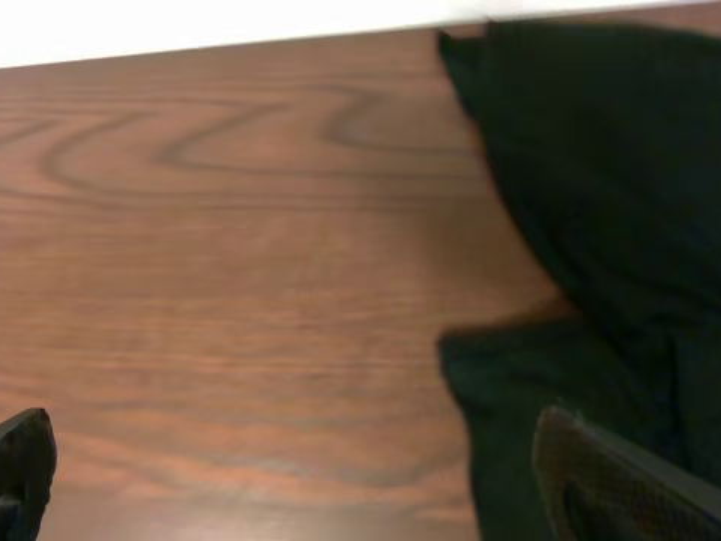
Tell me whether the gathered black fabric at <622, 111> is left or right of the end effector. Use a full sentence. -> To reach the gathered black fabric at <622, 111>, the hand has to go right.
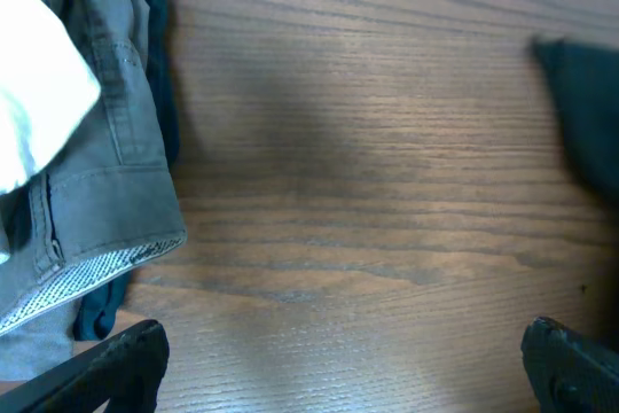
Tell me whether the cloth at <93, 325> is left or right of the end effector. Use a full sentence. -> To reach the cloth at <93, 325>, the hand has to go left.
